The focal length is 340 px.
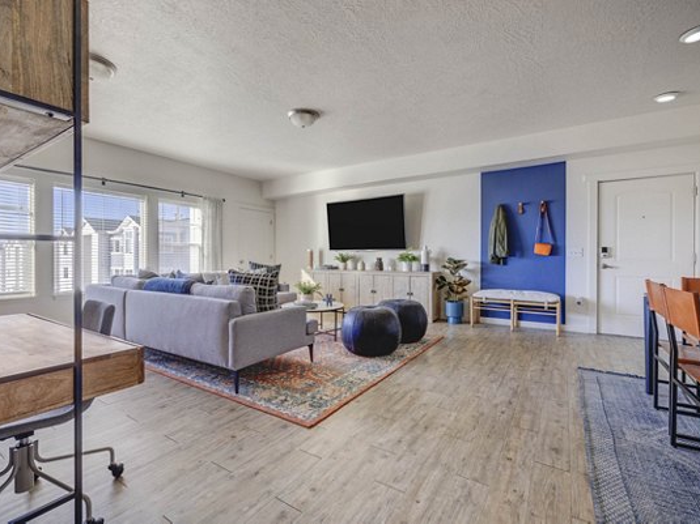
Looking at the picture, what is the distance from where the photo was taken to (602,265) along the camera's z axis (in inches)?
178

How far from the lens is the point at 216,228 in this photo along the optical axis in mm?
5985

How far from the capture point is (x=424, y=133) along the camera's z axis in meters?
4.42

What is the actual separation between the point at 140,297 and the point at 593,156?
559 centimetres

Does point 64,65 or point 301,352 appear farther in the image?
point 301,352

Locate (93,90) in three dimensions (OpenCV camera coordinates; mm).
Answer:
(-2406, -1606, 3056)

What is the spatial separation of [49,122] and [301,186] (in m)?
5.77

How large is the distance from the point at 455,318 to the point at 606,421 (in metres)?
3.01

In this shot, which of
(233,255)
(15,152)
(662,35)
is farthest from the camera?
(233,255)

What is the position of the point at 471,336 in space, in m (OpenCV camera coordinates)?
(1.57, 0.97, 4.43)

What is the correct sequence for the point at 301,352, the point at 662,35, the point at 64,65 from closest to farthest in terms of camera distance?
the point at 64,65 < the point at 662,35 < the point at 301,352

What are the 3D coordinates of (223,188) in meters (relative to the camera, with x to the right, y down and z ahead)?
(-2.41, -1.39, 6.27)

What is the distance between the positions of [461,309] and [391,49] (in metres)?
3.79

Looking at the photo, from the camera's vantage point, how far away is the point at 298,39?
7.96 feet

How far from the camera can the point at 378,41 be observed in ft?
8.12

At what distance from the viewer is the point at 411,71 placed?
2.90 m

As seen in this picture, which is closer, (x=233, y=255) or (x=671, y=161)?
(x=671, y=161)

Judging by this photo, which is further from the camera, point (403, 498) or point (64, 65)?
point (403, 498)

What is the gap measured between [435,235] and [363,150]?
184 centimetres

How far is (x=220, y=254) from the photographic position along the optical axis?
6065mm

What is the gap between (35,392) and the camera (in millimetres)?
779

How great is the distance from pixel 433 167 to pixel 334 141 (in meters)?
1.62

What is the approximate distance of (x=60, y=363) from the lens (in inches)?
32.6
